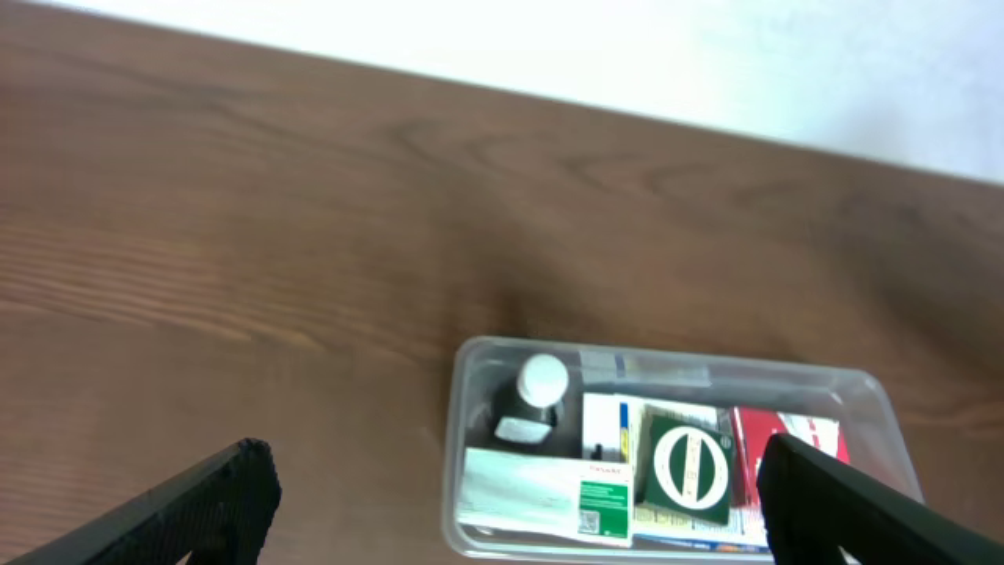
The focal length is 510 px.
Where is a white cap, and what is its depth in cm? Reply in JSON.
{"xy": [542, 383], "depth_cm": 31.7}
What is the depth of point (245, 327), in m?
0.420
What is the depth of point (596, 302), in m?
0.485
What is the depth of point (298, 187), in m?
0.493
